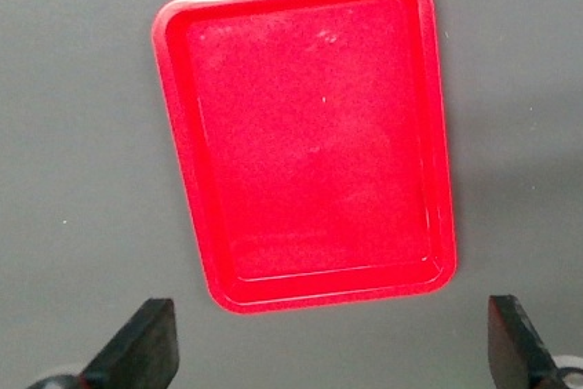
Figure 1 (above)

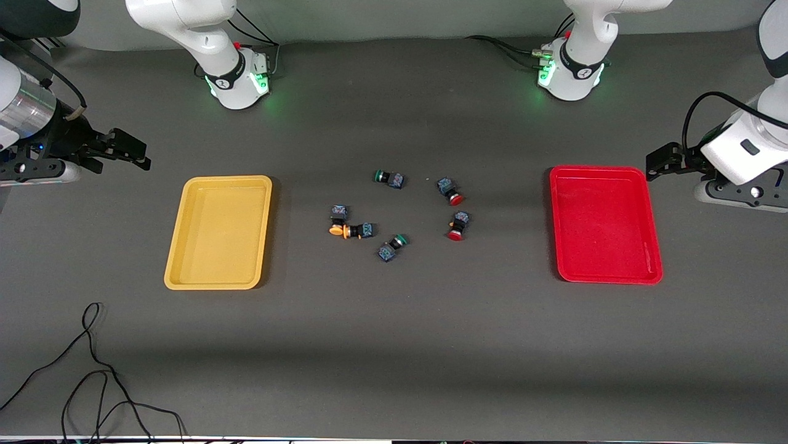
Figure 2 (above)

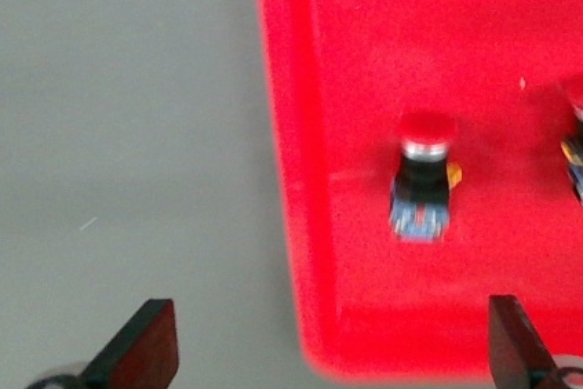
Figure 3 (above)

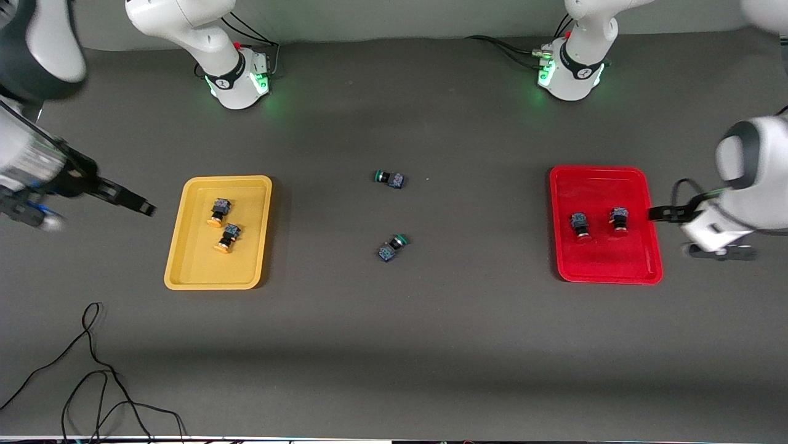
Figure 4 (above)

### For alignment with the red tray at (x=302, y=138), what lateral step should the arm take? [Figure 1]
58 millimetres to the left

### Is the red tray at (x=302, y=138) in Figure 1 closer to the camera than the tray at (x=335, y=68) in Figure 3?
no

